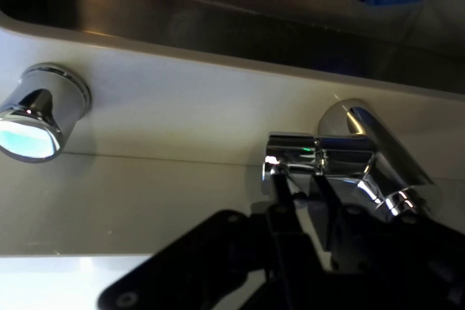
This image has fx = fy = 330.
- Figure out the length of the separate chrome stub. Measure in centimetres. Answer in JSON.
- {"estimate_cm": 6.8}
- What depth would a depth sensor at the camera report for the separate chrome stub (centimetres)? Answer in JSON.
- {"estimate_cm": 19.9}
